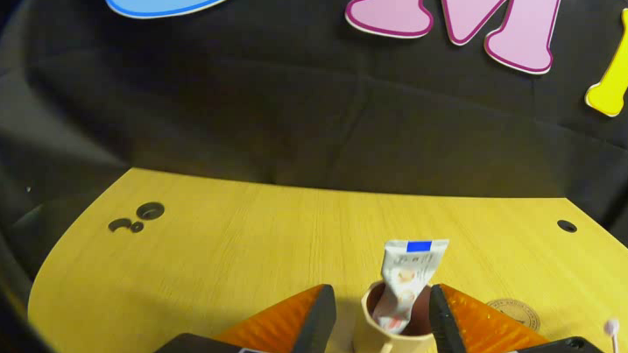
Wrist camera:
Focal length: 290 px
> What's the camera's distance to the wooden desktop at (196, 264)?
Approx. 13.6 inches.
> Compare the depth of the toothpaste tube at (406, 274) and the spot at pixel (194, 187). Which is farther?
The spot at pixel (194, 187).
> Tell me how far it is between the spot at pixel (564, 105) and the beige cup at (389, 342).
Approx. 21.7 inches.
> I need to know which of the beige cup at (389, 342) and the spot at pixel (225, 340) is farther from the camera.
The beige cup at (389, 342).
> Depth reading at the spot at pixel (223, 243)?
Approx. 15.3 inches.
